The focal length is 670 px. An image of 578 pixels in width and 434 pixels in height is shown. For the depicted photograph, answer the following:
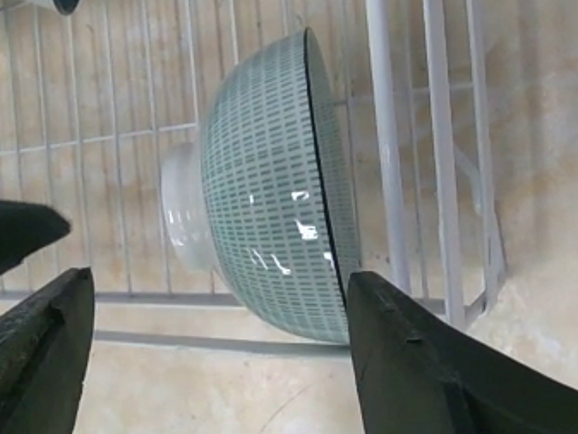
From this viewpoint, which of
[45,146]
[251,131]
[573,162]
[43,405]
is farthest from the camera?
[45,146]

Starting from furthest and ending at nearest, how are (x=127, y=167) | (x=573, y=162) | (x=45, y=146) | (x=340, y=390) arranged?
(x=45, y=146) → (x=127, y=167) → (x=340, y=390) → (x=573, y=162)

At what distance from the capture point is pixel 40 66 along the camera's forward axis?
43.0 cm

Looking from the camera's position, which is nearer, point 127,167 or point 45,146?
point 127,167

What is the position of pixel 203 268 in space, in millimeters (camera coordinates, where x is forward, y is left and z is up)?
(236, 30, -18)

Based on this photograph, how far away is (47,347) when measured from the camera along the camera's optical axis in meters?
0.108

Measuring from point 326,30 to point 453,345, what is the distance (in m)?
0.257

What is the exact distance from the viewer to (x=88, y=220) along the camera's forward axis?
424mm

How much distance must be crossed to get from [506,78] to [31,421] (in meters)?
0.254

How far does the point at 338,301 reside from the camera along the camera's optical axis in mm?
209

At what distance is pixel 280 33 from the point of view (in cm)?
34.5

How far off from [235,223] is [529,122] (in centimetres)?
14.9

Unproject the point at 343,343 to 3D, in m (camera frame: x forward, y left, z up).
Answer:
(0.220, -0.017, -0.041)

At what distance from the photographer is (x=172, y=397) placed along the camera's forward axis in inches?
16.07

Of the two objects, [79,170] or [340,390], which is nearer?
[340,390]

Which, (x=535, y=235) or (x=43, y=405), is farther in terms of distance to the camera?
(x=535, y=235)

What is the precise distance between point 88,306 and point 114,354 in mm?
303

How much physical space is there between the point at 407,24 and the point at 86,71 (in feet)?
0.680

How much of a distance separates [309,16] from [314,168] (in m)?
0.162

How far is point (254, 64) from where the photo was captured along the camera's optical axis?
22.5 centimetres

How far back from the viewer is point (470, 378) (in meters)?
0.088

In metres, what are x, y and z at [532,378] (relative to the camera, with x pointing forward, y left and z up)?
(0.091, -0.032, -0.021)

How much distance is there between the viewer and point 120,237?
414mm
